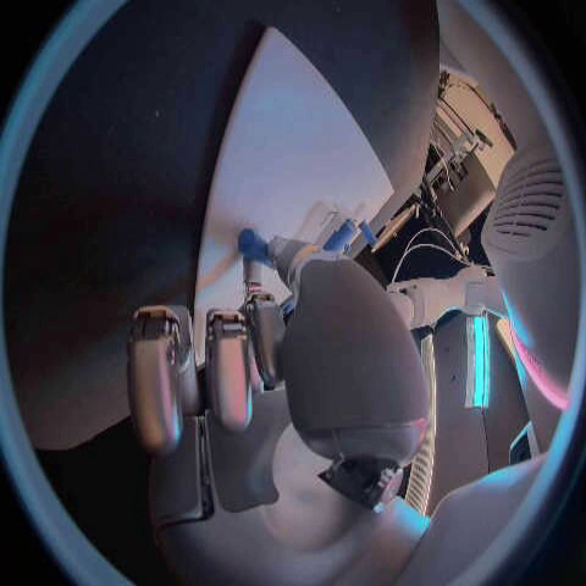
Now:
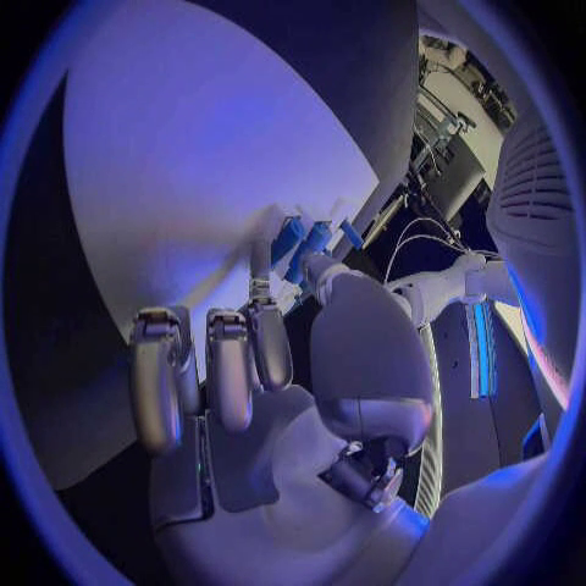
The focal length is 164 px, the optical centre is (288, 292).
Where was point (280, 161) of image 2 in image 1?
[332, 172]
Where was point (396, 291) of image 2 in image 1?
[401, 290]
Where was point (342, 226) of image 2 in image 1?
[361, 225]
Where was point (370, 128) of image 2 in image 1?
[392, 149]
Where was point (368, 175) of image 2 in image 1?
[383, 181]
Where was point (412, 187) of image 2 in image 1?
[424, 198]
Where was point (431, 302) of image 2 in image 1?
[432, 305]
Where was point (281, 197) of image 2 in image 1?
[326, 196]
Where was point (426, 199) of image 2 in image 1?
[437, 212]
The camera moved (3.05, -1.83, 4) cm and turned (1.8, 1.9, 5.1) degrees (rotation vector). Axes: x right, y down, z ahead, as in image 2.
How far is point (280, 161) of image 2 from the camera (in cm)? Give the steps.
In image 1: (332, 172)
Lens distortion: too large to triangulate
Depth by eye ≈ 8.6 cm
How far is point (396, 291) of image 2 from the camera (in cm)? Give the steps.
In image 1: (401, 290)
Lens distortion: too large to triangulate
Depth by eye ≈ 35.2 cm
